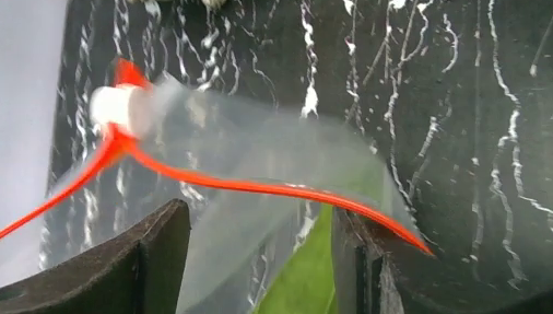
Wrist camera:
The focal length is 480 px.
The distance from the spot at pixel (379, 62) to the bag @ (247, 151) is 13cm.
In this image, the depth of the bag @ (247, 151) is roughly 40cm.
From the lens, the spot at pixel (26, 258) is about 59cm away.
